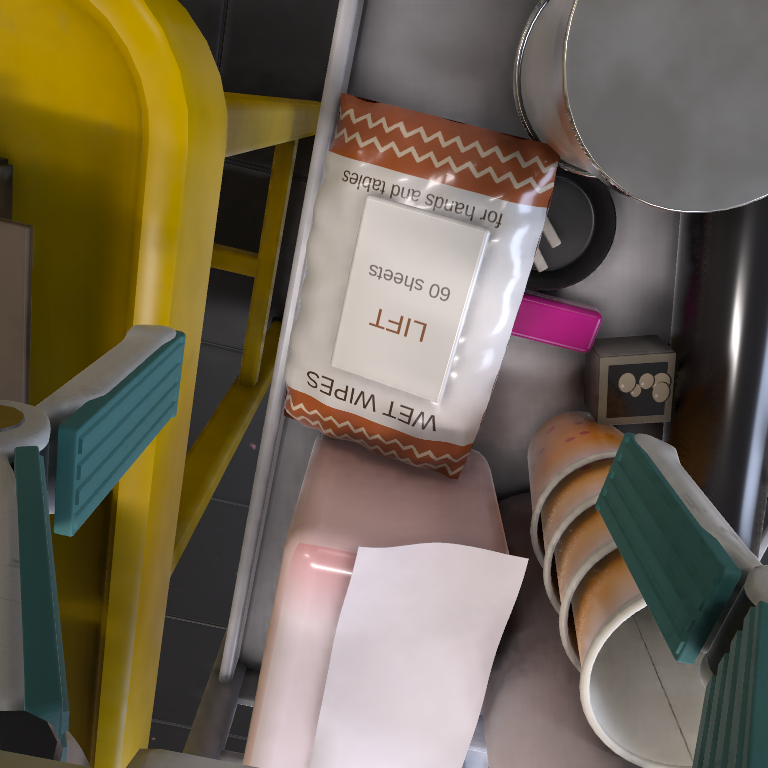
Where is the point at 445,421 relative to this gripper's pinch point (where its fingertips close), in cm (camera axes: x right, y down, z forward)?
(2.4, 0.3, 12.7)

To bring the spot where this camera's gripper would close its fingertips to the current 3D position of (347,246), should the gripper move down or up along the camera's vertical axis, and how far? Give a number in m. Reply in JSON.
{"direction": "up", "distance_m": 0.073}

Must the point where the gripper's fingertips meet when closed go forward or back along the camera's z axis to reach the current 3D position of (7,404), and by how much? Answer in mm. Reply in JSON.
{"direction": "back", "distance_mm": 53}

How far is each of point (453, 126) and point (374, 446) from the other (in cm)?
14.7

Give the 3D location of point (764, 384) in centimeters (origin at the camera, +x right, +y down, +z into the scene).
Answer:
(16.8, 0.0, 29.5)

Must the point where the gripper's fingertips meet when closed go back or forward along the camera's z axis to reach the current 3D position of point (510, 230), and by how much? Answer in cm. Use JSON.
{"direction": "forward", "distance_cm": 9.4}

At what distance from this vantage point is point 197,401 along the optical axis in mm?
1126

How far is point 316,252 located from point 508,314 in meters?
0.089

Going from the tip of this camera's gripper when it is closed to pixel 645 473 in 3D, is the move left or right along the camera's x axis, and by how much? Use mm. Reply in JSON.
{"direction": "right", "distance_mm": 60}

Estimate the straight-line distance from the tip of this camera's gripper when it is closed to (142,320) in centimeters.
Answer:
10.1

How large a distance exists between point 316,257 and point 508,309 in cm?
8.8

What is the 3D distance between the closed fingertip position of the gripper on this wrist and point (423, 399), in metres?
0.126

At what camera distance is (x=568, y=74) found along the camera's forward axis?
0.180 m

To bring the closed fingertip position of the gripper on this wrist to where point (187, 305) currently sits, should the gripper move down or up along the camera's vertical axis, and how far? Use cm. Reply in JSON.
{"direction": "up", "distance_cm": 4.1}

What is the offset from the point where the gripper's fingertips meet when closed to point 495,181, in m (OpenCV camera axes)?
(0.040, -0.094, 0.091)

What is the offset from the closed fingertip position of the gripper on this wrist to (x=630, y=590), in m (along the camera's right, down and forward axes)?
(0.071, 0.049, 0.031)

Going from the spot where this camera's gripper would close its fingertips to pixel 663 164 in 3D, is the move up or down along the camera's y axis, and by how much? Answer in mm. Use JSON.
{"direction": "up", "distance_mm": 75}

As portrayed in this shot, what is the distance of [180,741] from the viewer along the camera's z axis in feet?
4.707

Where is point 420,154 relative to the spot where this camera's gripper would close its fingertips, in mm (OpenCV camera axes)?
(11, -106, 97)

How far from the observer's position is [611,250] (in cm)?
32.3
